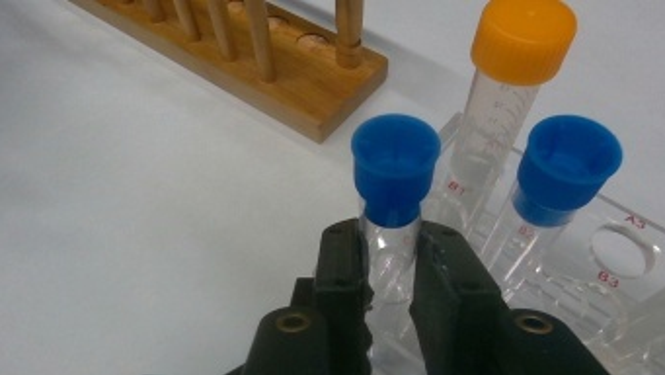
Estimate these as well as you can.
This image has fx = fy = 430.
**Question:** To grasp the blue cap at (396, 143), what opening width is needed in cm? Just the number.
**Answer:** 1.2

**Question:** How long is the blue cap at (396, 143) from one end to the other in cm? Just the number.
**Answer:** 1.9

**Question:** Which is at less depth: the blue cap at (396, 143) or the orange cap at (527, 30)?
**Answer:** blue cap

